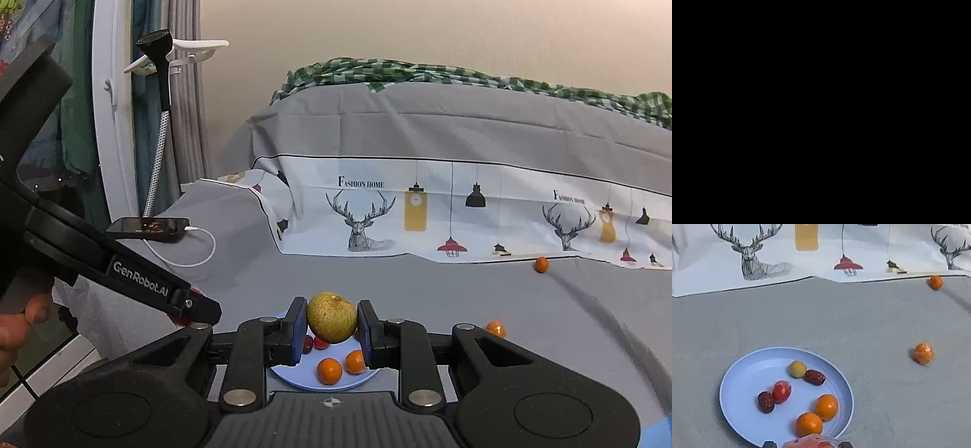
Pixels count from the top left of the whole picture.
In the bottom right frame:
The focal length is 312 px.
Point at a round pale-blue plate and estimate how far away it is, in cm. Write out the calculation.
Pixel: (734, 404)
Endpoints: (720, 406), (849, 384)
Apparent size = √((849 − 720)² + (406 − 384)²) = 131 px
Actual size ≈ 19.9 cm
Depth = focal length × actual size ÷ apparent size = 312 × 19.9 ÷ 131 = 47.4 cm
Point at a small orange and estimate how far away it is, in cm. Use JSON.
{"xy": [934, 282], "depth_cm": 75.7}
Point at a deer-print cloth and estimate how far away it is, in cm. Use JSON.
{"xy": [751, 236], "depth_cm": 71.3}
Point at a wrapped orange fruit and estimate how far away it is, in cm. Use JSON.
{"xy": [923, 353], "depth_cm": 56.1}
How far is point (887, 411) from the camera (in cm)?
48.1
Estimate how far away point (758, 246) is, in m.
0.727
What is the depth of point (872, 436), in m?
0.447
